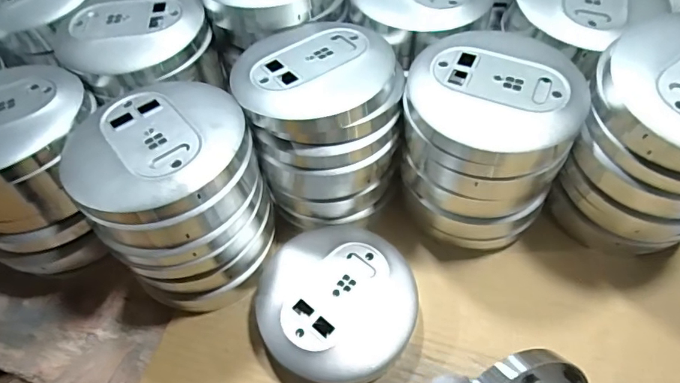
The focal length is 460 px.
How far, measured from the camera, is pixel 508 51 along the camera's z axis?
1.233 ft

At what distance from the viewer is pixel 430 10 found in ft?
1.353

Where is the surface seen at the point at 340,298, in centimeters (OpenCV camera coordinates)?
(0.1, 8.9, 38.7)

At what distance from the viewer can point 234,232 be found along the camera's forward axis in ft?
1.229

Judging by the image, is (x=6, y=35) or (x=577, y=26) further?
(x=6, y=35)

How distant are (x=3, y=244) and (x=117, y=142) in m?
0.161

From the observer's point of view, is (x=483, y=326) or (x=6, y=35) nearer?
(x=483, y=326)

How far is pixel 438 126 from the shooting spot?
0.359 meters

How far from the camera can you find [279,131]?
0.375 meters

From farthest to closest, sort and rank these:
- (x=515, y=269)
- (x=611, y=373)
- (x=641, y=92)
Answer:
(x=515, y=269) → (x=611, y=373) → (x=641, y=92)

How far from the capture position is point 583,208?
40.8 centimetres

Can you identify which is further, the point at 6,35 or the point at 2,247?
the point at 6,35

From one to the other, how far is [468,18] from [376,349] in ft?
0.983

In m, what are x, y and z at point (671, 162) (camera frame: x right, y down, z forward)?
(0.238, -0.021, 0.332)

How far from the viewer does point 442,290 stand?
1.392ft

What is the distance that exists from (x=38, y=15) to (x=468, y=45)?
42.6 cm

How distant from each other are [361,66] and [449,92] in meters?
0.072

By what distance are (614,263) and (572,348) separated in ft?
0.324

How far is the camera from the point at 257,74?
37.2 centimetres

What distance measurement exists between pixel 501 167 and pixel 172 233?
0.269 meters

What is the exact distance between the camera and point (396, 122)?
1.275 ft

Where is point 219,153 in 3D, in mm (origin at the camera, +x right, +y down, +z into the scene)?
(-86, -27, 328)

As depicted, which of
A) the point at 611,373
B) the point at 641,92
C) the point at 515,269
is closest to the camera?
the point at 641,92
